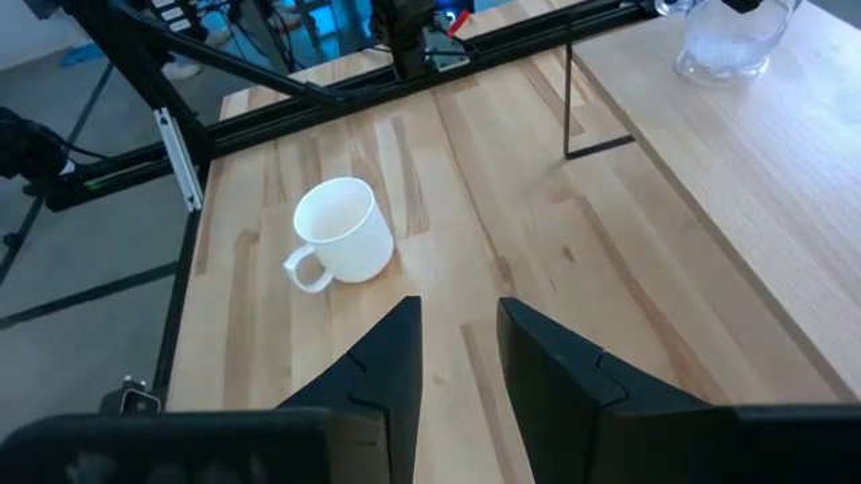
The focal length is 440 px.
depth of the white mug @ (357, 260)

17.8 inches.

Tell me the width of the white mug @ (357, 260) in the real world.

3.9 inches.

